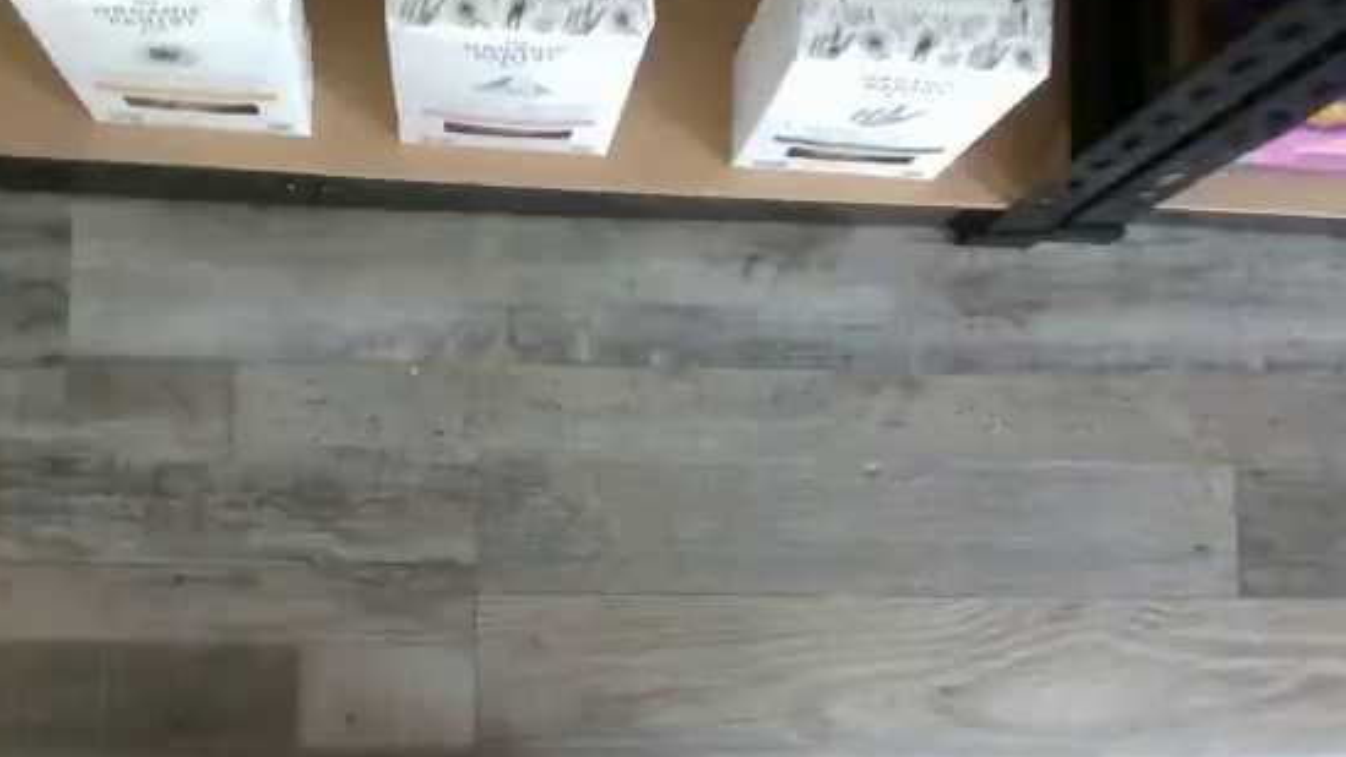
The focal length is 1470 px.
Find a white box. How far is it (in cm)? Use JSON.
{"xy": [520, 3], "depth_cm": 67.6}
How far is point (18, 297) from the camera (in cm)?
89.4
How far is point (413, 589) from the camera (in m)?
0.903
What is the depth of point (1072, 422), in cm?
95.3
